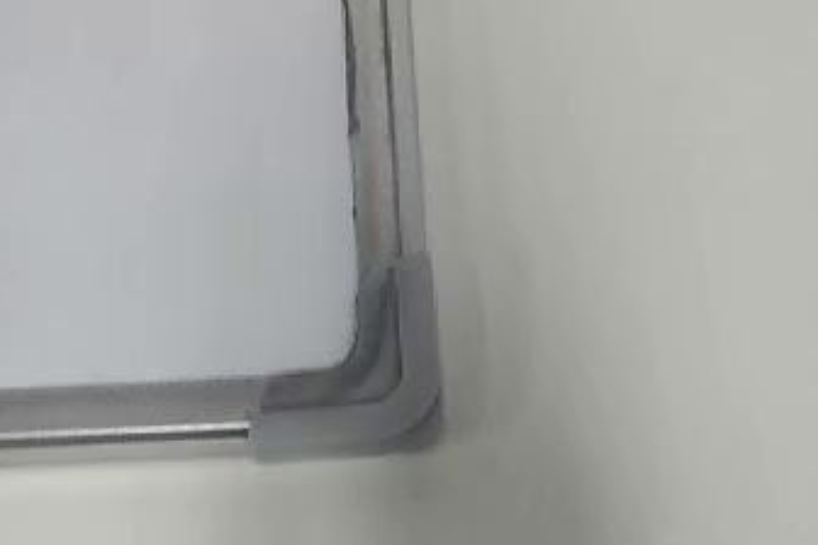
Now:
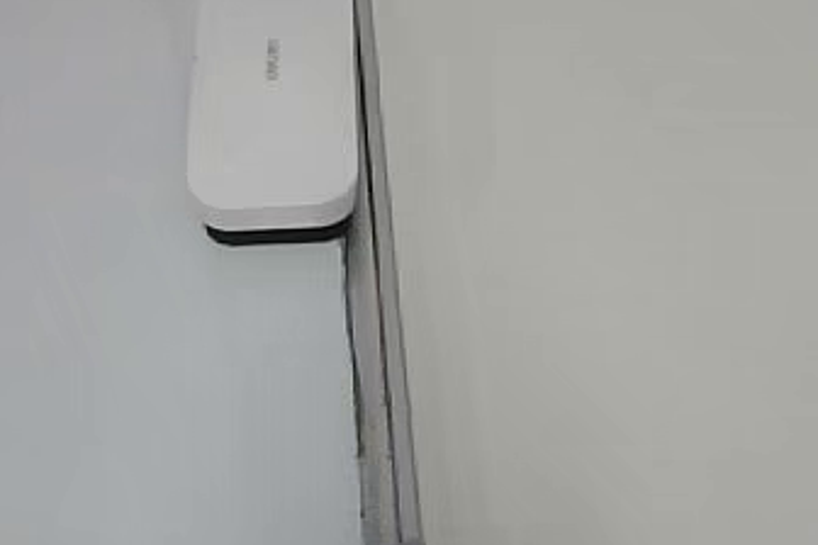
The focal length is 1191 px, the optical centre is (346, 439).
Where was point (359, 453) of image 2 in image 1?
[351, 130]
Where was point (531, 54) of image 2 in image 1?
out of view
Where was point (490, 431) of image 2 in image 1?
[513, 100]
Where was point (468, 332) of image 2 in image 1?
out of view
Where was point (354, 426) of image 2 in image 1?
[344, 95]
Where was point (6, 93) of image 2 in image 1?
out of view
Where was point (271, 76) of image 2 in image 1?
out of view
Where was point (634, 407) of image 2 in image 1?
[693, 67]
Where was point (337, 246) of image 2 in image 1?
out of view
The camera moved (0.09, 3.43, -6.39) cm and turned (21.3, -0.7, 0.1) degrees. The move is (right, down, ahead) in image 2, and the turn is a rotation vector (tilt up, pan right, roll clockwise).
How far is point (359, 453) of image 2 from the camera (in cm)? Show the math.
In image 1: (351, 130)
Lens distortion: small
Without the rotation = (351, 130) rotated by (-21.3, 0.7, -0.1) degrees = (365, 580)
Shift in y = 580 - 453 = 127 px
Pixels from centre = 580 - 439 = 141 px
Depth = (focal length * move down - pixels from centre * move ahead) / shift = (1191 * 3.43 - 141 * (-6.39)) / 127 = (4085.13 - (-900.99)) / 127 = 4986.12 / 127 = 39.3 cm
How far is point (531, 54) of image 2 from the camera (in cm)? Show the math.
In image 1: out of view, so can't triangulate
Depth by eye ≈ 50.1 cm
